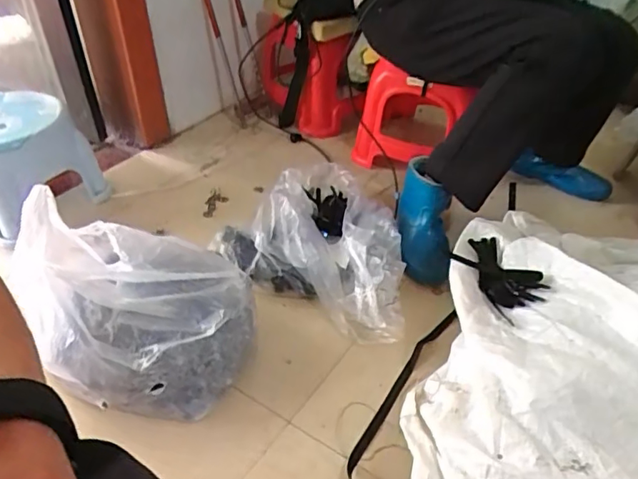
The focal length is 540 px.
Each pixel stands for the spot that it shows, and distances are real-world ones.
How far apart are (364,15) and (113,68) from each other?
598 mm

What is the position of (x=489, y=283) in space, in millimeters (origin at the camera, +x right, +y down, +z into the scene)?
(255, 66, 803)

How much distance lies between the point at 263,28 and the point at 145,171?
0.504 m

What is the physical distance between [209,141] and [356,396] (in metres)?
0.858

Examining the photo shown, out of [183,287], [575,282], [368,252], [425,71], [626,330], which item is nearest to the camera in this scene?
[626,330]

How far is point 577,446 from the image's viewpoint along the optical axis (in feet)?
1.880

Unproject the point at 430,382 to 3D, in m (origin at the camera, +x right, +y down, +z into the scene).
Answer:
(0.152, 0.195, 0.733)

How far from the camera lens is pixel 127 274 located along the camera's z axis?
0.779 m

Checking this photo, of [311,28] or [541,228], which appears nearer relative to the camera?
[541,228]

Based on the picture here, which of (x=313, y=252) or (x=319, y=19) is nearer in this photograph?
(x=313, y=252)

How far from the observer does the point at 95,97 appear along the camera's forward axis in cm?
131.1

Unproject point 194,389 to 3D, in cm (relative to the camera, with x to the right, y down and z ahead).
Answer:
(-17.5, 21.1, 77.3)

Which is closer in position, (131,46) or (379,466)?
(379,466)

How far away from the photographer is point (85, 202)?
3.943ft

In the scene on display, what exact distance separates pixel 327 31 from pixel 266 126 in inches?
11.54

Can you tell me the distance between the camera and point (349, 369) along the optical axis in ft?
2.818

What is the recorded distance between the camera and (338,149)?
4.474 feet

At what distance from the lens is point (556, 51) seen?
0.753 meters

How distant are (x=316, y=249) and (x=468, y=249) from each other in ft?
0.871

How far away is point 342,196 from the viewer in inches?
46.27

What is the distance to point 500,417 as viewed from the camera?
60.2cm

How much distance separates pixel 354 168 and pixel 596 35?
676 mm

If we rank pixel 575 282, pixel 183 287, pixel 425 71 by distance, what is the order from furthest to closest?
pixel 425 71
pixel 183 287
pixel 575 282
